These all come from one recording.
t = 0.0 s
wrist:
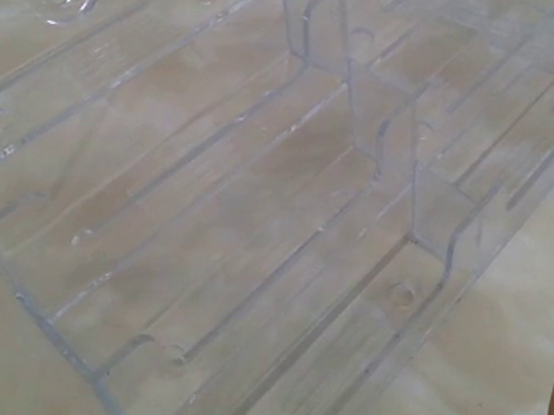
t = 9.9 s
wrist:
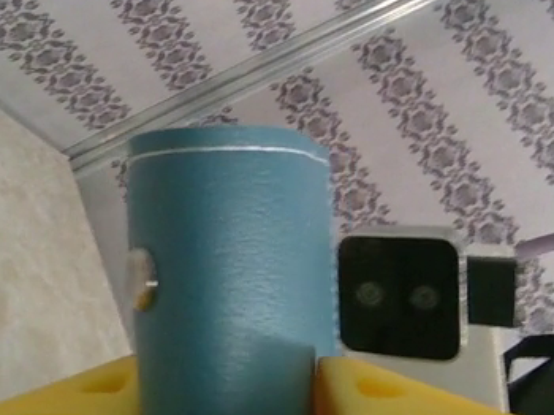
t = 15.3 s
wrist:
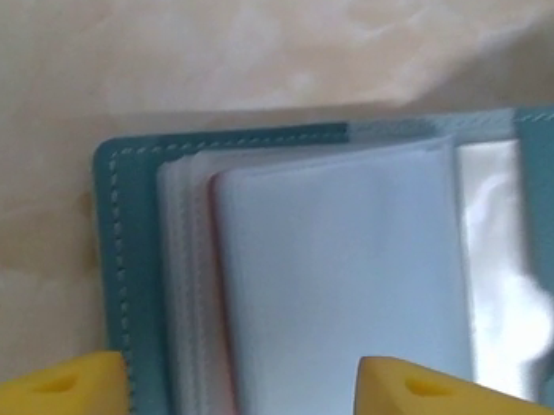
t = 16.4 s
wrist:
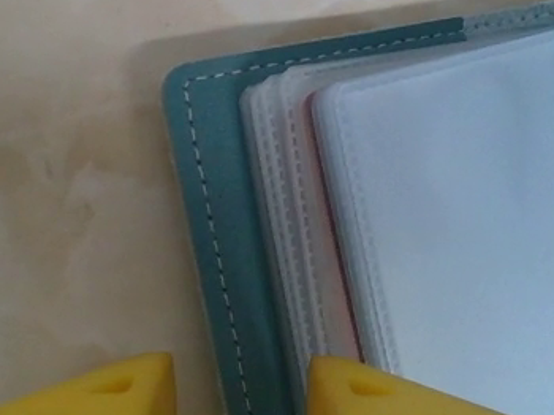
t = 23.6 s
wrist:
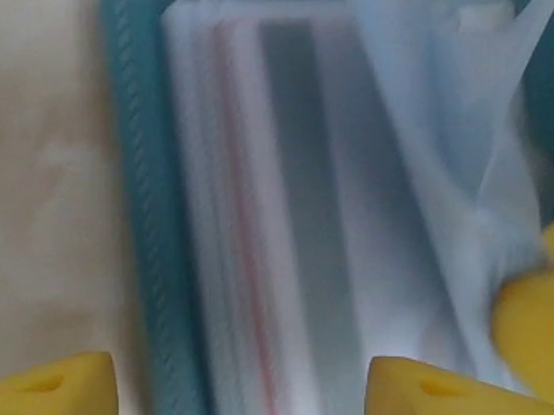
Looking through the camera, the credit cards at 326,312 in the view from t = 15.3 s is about 0.128 m away.
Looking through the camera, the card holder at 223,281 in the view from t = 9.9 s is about 0.075 m away.
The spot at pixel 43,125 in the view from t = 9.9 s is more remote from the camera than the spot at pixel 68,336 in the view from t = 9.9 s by 0.222 m.
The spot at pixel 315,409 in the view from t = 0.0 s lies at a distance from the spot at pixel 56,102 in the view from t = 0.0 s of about 0.148 m.
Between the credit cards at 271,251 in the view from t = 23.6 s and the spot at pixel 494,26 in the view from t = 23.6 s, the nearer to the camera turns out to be the credit cards at 271,251 in the view from t = 23.6 s.
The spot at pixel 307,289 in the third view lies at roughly 0.126 m from the camera.
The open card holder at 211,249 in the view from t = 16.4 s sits 0.103 m from the camera.
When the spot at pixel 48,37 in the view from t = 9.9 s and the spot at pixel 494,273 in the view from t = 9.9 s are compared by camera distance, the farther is the spot at pixel 48,37 in the view from t = 9.9 s.
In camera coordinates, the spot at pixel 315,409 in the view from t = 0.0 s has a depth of 0.162 m.
